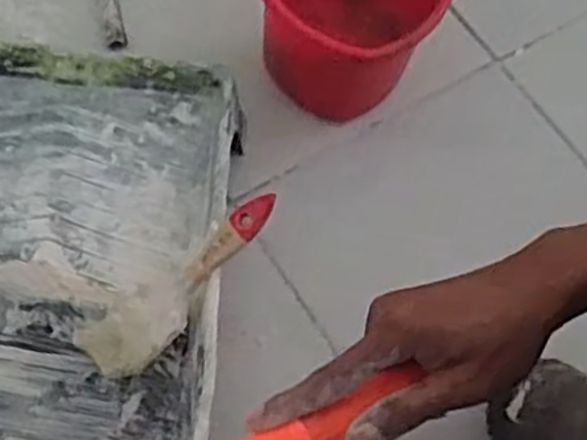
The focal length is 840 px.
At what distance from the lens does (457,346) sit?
0.439m

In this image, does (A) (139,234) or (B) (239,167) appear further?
(B) (239,167)

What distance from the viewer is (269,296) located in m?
0.701

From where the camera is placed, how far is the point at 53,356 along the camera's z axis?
650 mm

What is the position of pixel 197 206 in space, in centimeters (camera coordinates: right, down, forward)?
(-8.0, -1.0, 69.2)

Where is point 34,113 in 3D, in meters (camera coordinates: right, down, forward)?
(-0.218, -0.089, 0.704)

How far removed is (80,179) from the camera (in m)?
0.690

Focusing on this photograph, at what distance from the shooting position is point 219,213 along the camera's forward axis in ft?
2.155

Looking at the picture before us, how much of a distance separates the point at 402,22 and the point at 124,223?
1.098ft

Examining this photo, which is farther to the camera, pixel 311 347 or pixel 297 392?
pixel 311 347

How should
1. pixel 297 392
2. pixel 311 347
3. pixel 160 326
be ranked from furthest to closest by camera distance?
pixel 311 347 → pixel 160 326 → pixel 297 392

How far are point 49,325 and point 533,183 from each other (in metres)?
0.488

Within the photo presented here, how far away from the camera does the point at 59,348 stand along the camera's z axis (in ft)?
2.137

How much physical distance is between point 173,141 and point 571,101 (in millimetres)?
409

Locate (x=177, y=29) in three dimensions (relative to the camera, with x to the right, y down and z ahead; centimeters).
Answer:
(-12.1, -19.6, 88.4)

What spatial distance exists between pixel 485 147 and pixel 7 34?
0.474 metres

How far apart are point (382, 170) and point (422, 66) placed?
0.331ft

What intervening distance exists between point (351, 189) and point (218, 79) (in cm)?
16.4

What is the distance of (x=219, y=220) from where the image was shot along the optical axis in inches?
25.70

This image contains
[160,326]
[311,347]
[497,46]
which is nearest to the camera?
[160,326]

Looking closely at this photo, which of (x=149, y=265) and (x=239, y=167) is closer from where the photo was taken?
(x=149, y=265)

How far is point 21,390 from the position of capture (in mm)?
640

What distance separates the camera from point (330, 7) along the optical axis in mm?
799
